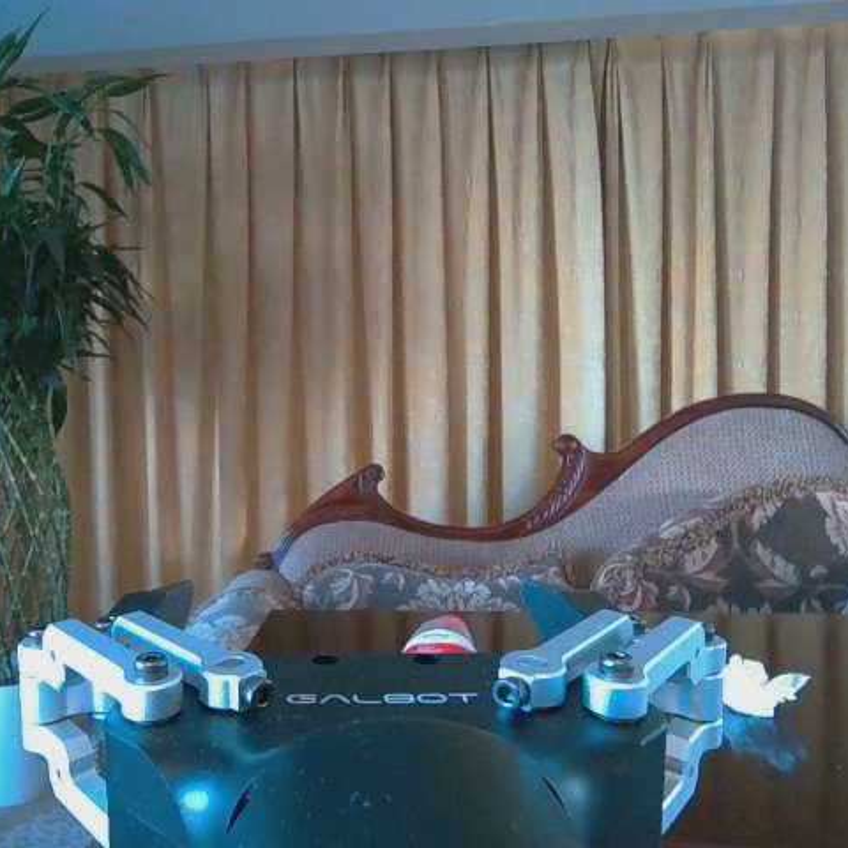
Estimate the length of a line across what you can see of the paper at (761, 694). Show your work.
True size ~ 3.8 cm
Edge pixels: (754, 718), (768, 674)
Size in the image = sqrt((768 - 754)**2 + (718 - 674)**2) = 46 px
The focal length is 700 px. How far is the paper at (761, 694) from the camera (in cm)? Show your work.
Depth = focal length * true size / size in the image = 700 * 3.8 / 46 = 57.8 cm
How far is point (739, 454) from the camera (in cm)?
188.6
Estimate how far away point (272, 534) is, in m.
2.61
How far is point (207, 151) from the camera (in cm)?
260.3
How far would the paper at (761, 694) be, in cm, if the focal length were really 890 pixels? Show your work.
Depth = focal length * true size / size in the image = 890 * 3.8 / 46 = 73.5 cm
